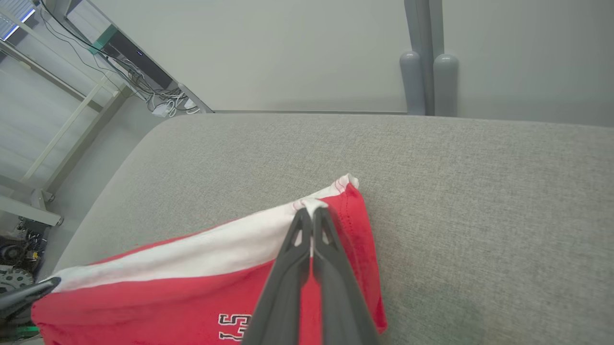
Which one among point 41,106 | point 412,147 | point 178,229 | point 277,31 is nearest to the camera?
point 412,147

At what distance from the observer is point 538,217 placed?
14.1cm

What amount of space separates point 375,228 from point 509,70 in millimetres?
411

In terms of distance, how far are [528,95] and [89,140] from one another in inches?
120.22

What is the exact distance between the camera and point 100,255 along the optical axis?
1.130ft

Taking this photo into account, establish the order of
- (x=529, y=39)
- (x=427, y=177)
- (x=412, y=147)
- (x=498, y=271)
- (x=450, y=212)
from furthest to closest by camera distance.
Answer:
(x=529, y=39) > (x=412, y=147) > (x=427, y=177) > (x=450, y=212) > (x=498, y=271)

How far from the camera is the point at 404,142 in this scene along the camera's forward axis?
218 millimetres

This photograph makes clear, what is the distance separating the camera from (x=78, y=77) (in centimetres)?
219.8

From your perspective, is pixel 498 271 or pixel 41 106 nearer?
pixel 498 271

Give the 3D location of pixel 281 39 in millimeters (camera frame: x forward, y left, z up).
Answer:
(557, 60, 361)

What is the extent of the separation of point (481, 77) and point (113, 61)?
2.211m

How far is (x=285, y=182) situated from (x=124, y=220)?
0.292 metres

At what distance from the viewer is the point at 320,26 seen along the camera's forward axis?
1.582 ft

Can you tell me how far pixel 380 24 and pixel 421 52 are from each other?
0.093 meters

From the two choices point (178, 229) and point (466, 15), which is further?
point (466, 15)

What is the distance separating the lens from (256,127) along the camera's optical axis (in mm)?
344

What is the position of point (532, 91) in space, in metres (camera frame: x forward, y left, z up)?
(0.384, -0.382, 0.168)

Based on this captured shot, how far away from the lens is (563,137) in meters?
0.162

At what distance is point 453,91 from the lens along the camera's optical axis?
1.465ft

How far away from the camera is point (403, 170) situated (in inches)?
7.85

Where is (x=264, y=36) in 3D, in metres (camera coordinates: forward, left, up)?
(0.575, 0.103, 0.379)

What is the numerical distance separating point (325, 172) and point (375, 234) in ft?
0.271
